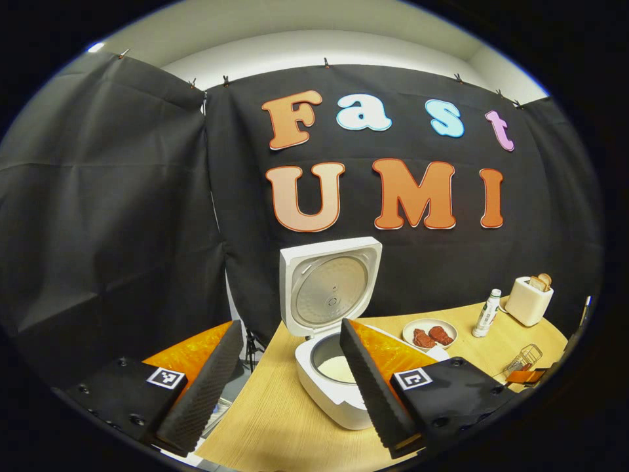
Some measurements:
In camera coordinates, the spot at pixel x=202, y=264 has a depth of 0.75 metres.
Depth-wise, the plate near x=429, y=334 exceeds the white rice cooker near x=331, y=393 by 0.29 metres.
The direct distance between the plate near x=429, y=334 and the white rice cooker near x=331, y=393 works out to 0.46 metres.
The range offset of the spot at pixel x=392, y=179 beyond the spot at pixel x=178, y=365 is 0.66 metres.
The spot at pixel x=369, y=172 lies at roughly 0.74 metres from the camera.
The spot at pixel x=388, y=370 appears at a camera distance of 0.08 metres.
